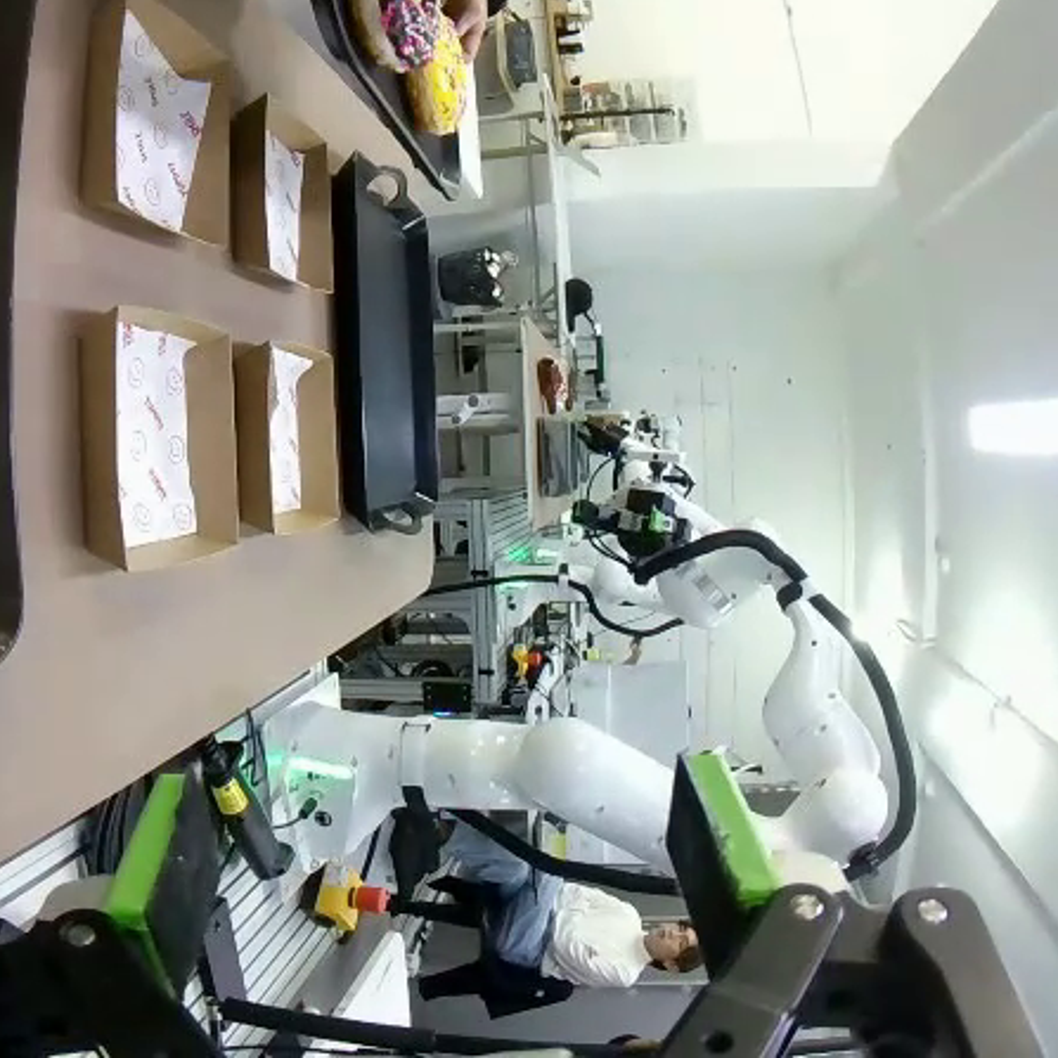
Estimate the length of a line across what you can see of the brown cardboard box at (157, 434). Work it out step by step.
True span ≈ 15.9 cm
Opposite edges: (153, 310), (163, 567)
Span in pixels = sqrt((163 - 153)^2 + (567 - 310)^2) = 257 px
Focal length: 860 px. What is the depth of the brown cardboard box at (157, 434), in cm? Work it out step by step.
Distance from the camera = focal length * true span / span in pixels = 860 * 15.9 / 257 = 53.2 cm
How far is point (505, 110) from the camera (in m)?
4.214
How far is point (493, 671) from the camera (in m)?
2.545
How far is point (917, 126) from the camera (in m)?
3.338
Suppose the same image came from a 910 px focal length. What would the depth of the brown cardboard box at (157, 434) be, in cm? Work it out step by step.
Distance from the camera = focal length * true span / span in pixels = 910 * 15.9 / 257 = 56.3 cm
